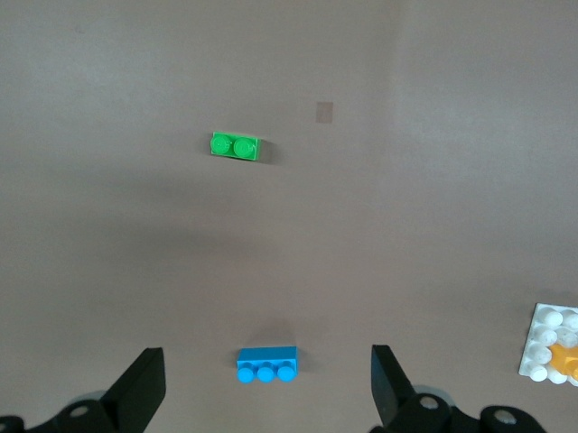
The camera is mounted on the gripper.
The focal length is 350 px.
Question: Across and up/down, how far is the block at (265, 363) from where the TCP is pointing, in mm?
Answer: 31mm left, 197mm down

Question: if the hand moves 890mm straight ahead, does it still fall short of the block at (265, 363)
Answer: no

